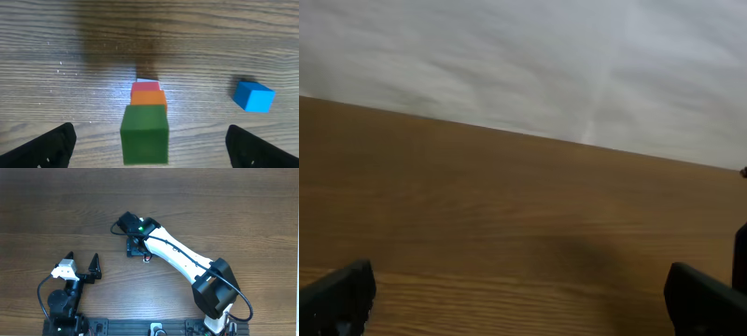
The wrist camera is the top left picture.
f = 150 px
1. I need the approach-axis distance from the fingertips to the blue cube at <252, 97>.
6.6 centimeters from the fingertips.
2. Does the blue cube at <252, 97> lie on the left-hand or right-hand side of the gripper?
Right for the blue cube at <252, 97>.
